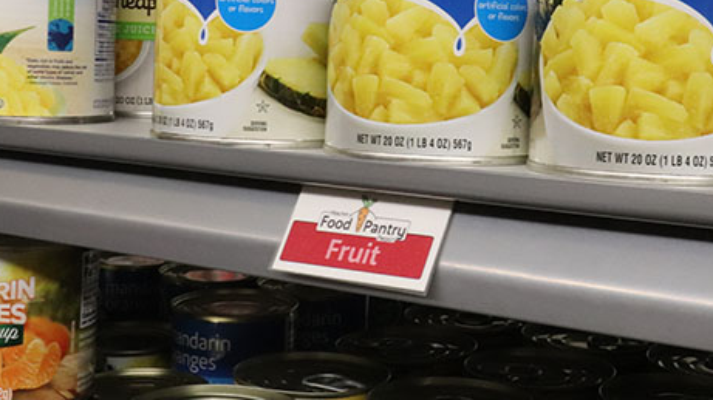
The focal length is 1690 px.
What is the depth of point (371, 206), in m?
0.630
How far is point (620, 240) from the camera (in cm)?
57.6
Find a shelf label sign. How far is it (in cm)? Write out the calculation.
Pixel: (364, 238)
Edges: (283, 237), (441, 240)
Apparent size = sqrt((441 - 283)**2 + (240 - 237)**2) = 158 px
Real size ~ 5.8 cm
Depth = focal length * real size / apparent size = 1690 * 5.8 / 158 = 62.0 cm
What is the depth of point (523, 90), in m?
0.634
